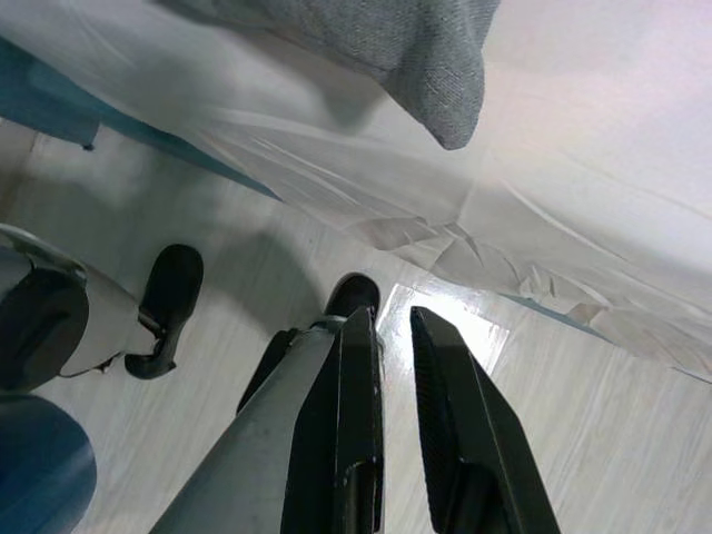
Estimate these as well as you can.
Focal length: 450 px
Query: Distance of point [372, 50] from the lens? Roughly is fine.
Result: Point [372, 50] has a depth from the camera of 14 cm.
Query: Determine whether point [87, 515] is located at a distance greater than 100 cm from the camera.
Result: no
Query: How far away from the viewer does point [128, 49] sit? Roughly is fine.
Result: Looking through the camera, point [128, 49] is about 24 cm away.
